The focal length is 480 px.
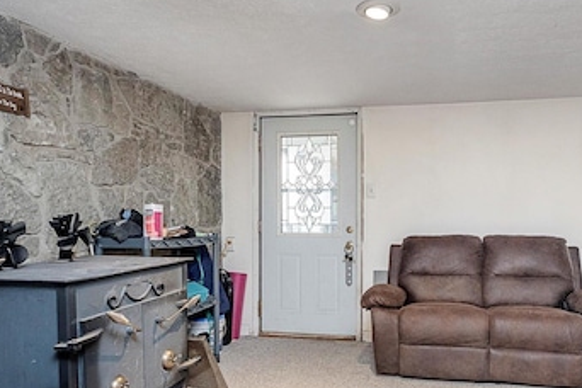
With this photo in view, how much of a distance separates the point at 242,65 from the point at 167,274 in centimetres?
146

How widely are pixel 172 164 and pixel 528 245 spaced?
9.06 feet

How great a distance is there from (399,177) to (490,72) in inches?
50.1

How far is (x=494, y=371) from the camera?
9.41ft

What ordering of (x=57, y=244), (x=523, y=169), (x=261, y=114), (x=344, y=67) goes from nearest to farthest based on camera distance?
(x=57, y=244) < (x=344, y=67) < (x=523, y=169) < (x=261, y=114)

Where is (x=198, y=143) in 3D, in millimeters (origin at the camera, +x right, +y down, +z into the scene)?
(-746, -413, 4223)

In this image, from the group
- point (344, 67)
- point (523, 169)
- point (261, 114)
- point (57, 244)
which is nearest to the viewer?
point (57, 244)

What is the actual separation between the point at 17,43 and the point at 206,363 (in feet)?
5.97

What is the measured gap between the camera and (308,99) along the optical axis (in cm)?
394

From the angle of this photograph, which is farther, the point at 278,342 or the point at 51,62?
the point at 278,342

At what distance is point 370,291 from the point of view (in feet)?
10.5

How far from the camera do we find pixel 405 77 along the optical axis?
3.24 m

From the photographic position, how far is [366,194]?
4.13 meters

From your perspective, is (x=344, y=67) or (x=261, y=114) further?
(x=261, y=114)

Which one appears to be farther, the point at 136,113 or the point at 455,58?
the point at 136,113

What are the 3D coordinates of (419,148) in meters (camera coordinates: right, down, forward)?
(1.12, -0.38, 4.03)

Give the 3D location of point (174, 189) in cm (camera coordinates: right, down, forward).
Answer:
(-86, -2, 386)

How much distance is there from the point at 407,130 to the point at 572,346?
2130 mm

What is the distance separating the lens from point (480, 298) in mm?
3331

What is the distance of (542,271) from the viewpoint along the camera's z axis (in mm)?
3276

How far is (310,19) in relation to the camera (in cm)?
235

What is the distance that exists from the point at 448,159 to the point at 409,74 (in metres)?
1.08

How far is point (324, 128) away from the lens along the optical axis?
4298 mm
